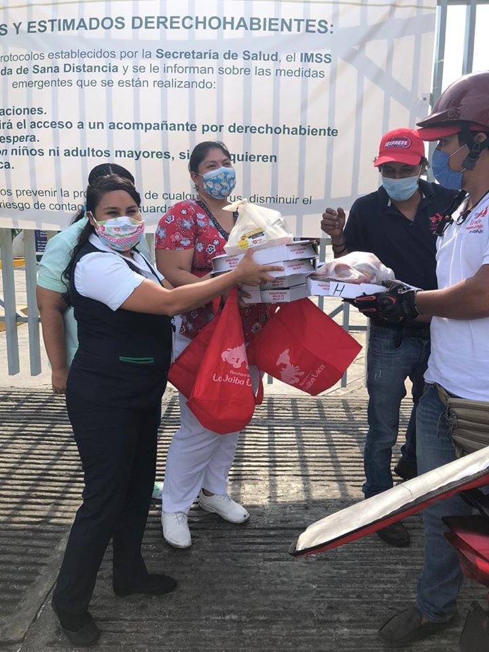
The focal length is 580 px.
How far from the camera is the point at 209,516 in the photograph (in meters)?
3.30

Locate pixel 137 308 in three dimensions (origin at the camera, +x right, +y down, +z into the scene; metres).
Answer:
(-0.40, -0.06, 2.14)

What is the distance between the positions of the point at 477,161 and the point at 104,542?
2005mm

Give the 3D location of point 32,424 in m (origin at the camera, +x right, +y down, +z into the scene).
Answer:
(-1.67, 0.78, 4.55)

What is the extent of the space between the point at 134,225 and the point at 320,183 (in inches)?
89.4

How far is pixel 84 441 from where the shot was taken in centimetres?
229

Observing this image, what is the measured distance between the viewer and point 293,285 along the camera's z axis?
2449 mm

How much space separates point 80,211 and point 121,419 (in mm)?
1239

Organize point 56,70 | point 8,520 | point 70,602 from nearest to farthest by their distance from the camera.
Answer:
point 70,602, point 8,520, point 56,70

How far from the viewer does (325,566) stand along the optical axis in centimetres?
287

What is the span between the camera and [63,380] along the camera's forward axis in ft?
9.22

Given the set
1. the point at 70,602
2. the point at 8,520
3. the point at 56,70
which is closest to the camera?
the point at 70,602

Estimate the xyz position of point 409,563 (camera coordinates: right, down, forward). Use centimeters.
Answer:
(83, 119, 288)

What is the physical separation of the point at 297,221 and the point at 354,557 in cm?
240

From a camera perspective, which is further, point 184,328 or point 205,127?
point 205,127

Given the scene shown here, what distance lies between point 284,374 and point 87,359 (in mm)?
944

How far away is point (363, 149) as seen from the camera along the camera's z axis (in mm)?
4141

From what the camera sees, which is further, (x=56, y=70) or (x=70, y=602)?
(x=56, y=70)

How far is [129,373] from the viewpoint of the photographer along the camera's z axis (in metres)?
2.28

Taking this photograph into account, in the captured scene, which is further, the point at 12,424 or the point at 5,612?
the point at 12,424

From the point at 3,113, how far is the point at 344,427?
11.7 ft

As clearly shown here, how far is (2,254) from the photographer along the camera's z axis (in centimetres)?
487

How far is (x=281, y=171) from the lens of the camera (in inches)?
166
